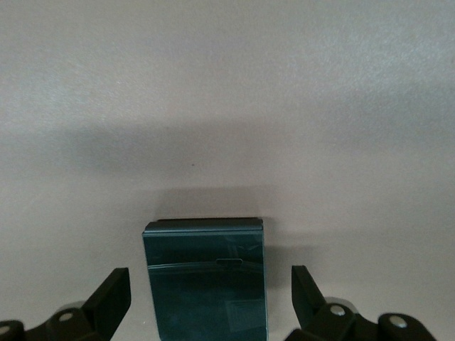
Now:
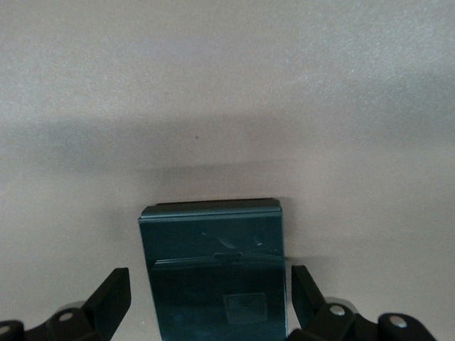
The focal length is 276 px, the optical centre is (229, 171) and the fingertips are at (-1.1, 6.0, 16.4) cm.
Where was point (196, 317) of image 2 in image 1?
[190, 319]
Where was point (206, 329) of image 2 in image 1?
[198, 329]
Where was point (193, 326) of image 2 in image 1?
[186, 327]
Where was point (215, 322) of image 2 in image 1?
[207, 324]
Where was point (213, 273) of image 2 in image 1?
[205, 279]
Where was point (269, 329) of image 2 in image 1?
[254, 330]
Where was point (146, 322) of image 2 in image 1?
[146, 322]
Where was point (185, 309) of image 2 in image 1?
[180, 311]
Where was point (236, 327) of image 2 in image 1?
[224, 329]
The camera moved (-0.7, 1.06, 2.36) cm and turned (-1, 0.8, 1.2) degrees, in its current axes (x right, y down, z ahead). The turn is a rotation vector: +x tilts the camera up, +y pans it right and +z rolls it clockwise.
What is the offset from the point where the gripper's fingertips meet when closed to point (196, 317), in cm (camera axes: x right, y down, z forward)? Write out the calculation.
Match in image 1: (190, 319)
Lens distortion: small
With the camera's turn undone = (190, 319) rotated by (1, -0.8, -1.2) degrees = (189, 314)
Parallax in x = 189 − 196 = -7 px, too small to triangulate
Estimated depth ≈ 14.6 cm
Right of the camera = (x − centre x) × depth ÷ focal length = (196 − 229) × 14.6 ÷ 276 = -1.7 cm
Down from the camera = (y − centre y) × depth ÷ focal length = (317 − 171) × 14.6 ÷ 276 = 7.7 cm
Offset = (right, down, depth) − fingertips = (-1.7, 7.7, 14.6) − (-1.1, 6.0, 16.4) = (-0.6, 1.7, -1.8) cm
If I closed now, would that point be between the fingertips? maybe
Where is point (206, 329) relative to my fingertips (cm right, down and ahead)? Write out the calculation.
Match in image 1: (198, 329)
Lens distortion: small
With the camera's turn undone = (198, 329) rotated by (1, -0.8, -1.2) degrees = (198, 324)
Parallax in x = 198 − 206 = -8 px, too small to triangulate
Estimated depth ≈ 14.8 cm
Right of the camera = (x − centre x) × depth ÷ focal length = (206 − 229) × 14.8 ÷ 276 = -1.2 cm
Down from the camera = (y − centre y) × depth ÷ focal length = (329 − 171) × 14.8 ÷ 276 = 8.5 cm
Offset = (right, down, depth) − fingertips = (-1.2, 8.5, 14.8) − (-1.1, 6.0, 16.4) = (-0.1, 2.5, -1.6) cm
If I closed now, would that point be between the fingertips? no
